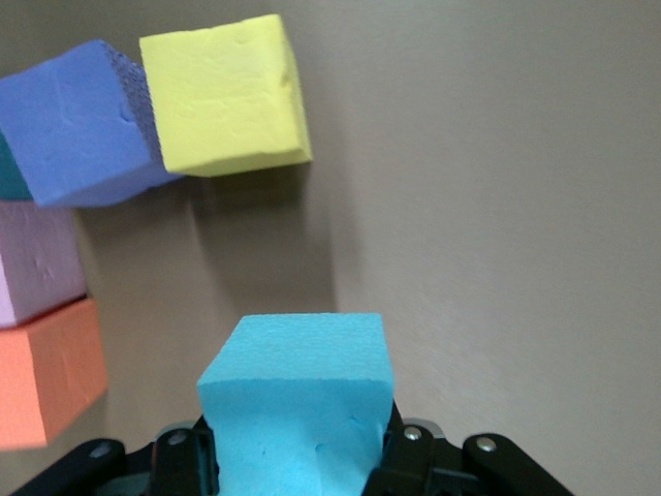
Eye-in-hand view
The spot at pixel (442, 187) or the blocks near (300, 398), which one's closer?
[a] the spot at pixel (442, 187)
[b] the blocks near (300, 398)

[b] the blocks near (300, 398)

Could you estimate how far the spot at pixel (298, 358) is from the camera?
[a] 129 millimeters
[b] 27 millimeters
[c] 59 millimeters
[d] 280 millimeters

[a] 129 millimeters

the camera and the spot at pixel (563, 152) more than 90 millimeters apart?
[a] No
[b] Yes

[b] Yes

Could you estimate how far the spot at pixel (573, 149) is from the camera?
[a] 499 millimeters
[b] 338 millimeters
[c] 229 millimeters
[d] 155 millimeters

[c] 229 millimeters

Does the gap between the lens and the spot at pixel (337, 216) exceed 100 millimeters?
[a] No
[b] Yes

[b] Yes

